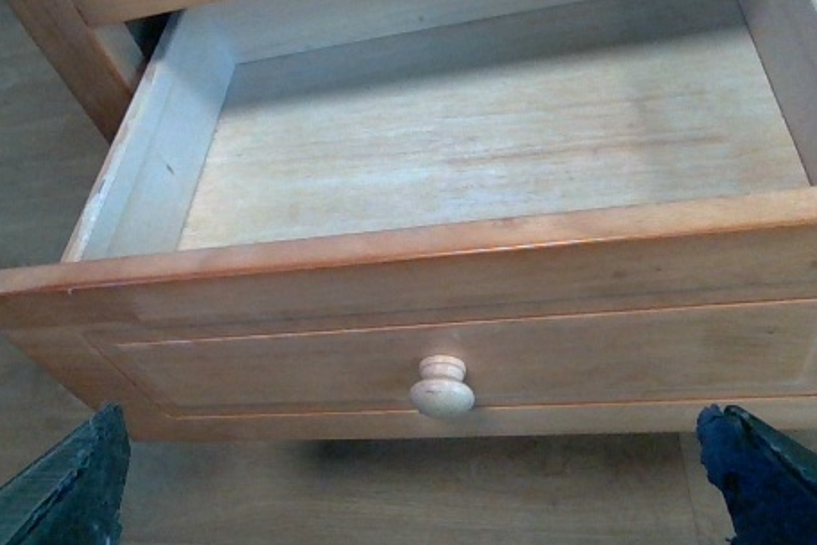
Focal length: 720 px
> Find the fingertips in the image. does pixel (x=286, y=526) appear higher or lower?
Lower.
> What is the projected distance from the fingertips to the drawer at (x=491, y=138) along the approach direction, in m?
0.305 metres.
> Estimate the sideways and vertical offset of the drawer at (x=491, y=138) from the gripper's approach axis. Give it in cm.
Right by 7.1 centimetres, down by 7.0 centimetres.
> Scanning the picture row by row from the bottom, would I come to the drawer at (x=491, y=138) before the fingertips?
No.
